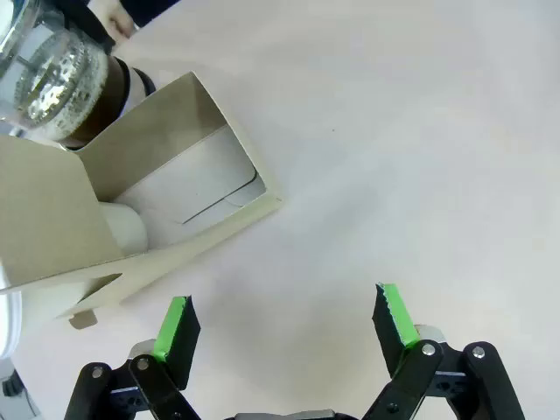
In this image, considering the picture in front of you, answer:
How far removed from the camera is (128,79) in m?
0.231

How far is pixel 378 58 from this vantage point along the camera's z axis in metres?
0.243

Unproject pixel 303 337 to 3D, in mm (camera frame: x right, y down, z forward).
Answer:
(18, 96, 235)

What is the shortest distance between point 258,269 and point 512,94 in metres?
0.280

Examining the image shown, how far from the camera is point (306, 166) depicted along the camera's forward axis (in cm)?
24.5

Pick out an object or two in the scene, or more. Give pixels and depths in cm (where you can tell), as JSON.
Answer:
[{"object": "brown cardboard carrier", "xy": [167, 122], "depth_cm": 22.3}, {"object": "cup", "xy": [128, 229], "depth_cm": 22.8}, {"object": "glass carafe", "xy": [48, 71]}]

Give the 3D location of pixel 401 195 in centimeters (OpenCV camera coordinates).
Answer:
(9.4, -1.5, 23.3)

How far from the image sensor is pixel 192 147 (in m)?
0.258

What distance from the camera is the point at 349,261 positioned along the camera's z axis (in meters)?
0.235

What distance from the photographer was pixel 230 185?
0.252 metres

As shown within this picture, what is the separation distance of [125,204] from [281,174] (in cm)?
14.2

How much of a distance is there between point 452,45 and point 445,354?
0.271 metres

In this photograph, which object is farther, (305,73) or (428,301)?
(305,73)

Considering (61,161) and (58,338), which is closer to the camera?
(61,161)

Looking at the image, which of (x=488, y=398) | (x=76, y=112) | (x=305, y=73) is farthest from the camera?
(x=305, y=73)

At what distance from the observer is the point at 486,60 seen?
9.00 inches

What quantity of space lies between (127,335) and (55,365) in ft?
0.421

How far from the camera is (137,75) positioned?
247 mm
